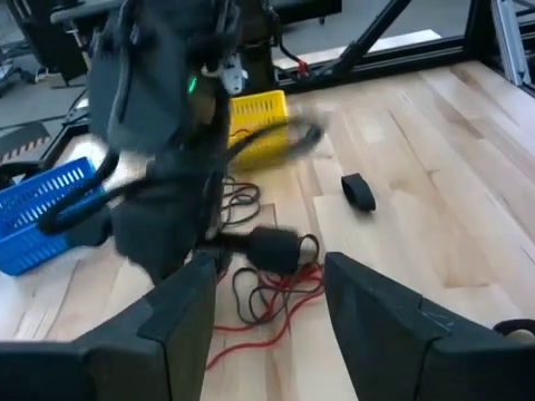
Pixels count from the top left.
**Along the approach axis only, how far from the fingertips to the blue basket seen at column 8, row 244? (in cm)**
24.5 centimetres

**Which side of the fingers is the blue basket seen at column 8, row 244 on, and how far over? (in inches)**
left 10.0 inches

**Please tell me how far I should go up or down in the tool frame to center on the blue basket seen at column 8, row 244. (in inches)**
down 4.5 inches

